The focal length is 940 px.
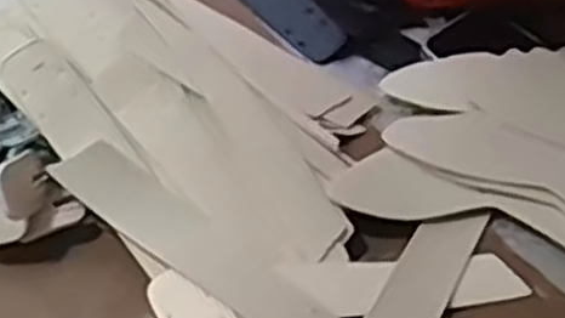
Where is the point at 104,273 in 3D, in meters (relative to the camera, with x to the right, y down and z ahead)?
(-0.091, 0.059, 0.488)

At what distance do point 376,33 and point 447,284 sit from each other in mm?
213

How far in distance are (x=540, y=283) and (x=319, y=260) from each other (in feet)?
0.411

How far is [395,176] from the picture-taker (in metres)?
0.537

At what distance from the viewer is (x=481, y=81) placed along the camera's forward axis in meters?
0.590

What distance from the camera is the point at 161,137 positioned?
1.633 ft

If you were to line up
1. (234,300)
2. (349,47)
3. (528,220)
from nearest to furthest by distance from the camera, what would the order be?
(234,300) < (528,220) < (349,47)

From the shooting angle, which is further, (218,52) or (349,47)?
(349,47)

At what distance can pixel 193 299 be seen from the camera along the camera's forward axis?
0.459 metres

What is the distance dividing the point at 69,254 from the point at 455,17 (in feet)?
1.072

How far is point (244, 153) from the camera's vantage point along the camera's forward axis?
50.5 cm

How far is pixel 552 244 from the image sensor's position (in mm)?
528

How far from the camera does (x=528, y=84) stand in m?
0.589

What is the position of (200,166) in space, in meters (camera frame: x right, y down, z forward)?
(-0.043, 0.004, 0.498)

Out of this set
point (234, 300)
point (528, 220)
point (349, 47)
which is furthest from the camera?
point (349, 47)

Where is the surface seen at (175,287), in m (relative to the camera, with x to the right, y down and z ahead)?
(-0.052, 0.062, 0.464)

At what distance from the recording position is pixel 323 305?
468 millimetres

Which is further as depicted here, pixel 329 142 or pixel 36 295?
pixel 329 142

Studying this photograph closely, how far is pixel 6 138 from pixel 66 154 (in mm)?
42

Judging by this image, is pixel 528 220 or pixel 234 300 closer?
pixel 234 300

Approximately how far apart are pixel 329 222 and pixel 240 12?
22.0 centimetres

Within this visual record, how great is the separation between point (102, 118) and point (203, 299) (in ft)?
0.367

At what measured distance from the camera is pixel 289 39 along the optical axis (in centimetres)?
65.1
